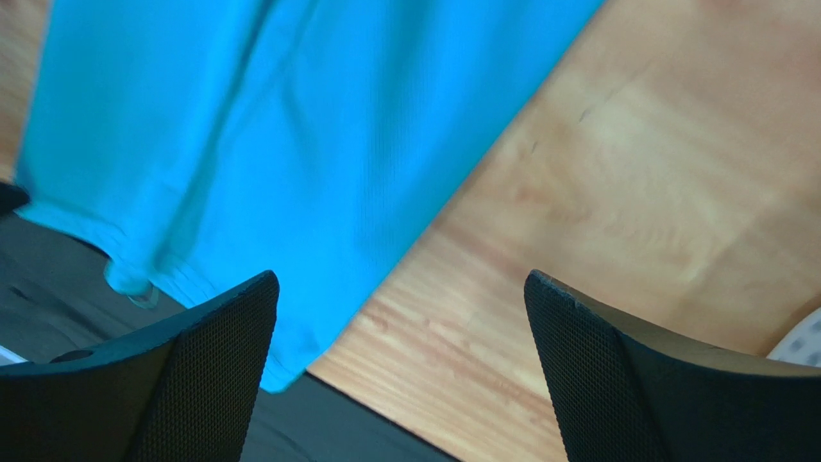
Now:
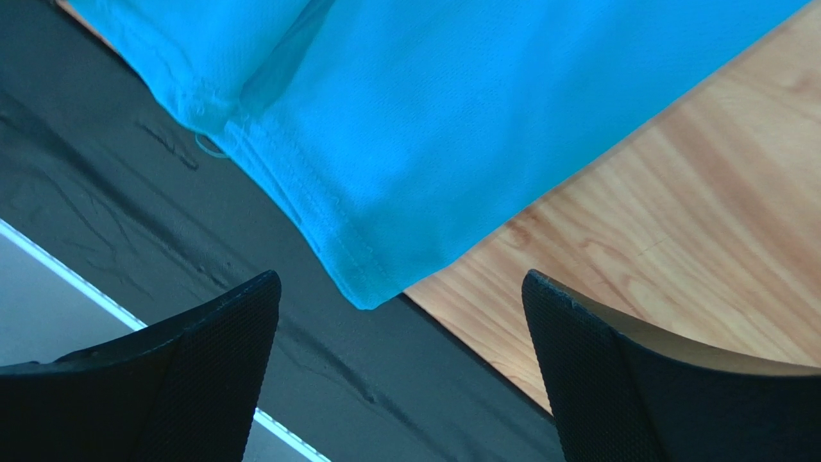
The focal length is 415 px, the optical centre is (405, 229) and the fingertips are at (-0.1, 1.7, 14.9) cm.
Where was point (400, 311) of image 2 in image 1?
[311, 387]
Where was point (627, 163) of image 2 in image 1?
[430, 259]
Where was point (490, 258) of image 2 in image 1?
[365, 342]
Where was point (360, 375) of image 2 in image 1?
[301, 446]
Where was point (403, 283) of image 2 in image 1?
[295, 369]
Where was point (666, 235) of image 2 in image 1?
[480, 307]
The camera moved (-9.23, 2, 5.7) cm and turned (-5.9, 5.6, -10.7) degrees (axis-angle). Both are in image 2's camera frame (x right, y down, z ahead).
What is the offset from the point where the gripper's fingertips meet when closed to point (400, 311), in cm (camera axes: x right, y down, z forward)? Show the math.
Same point in image 1: (311, 387)
Lens distortion: small
Corrected for the turn = (311, 387) rotated by (5.9, -5.6, 10.7) degrees = (247, 320)
Disparity in x = 247 − 400 = -153 px
Pixels from centre = 247 − 405 = -158 px
Depth = (focal length × move right − pixels from centre × move ahead) / disparity = (415 × (-9.23) − (-158) × 5.7) / (-153) = (-3830.45 − (-900.6)) / (-153) = -2929.85 / (-153) = 19.1 cm
Right of the camera = (x − centre x) × depth / focal length = (400 − 405) × 19.1 / 415 = -0.2 cm
Down from the camera = (y − centre y) × depth / focal length = (311 − 229) × 19.1 / 415 = 3.8 cm
From the fingertips = (right, down, depth) − fingertips = (-0.2, 3.8, 19.1) − (-0.1, 1.7, 14.9) = (-0.1, 2.1, 4.2) cm
Between the fingers? no
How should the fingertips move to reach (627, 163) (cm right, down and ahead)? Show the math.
Same point in image 1: (430, 259)
Lens distortion: small
Corrected for the turn = (430, 259) rotated by (5.9, -5.6, 10.7) degrees = (388, 217)
Disparity in x = 388 − 627 = -239 px
Pixels from centre = 388 − 405 = -17 px
Depth = (focal length × move right − pixels from centre × move ahead) / disparity = (415 × (-9.23) − (-17) × 5.7) / (-239) = (-3830.45 − (-96.9)) / (-239) = -3733.55 / (-239) = 15.6 cm
Right of the camera = (x − centre x) × depth / focal length = (627 − 405) × 15.6 / 415 = 8.3 cm
Down from the camera = (y − centre y) × depth / focal length = (163 − 229) × 15.6 / 415 = -2.5 cm
From the fingertips = (right, down, depth) − fingertips = (8.3, -2.5, 15.6) − (-0.1, 1.7, 14.9) = (8.4, -4.2, 0.7) cm
Between the fingers? no
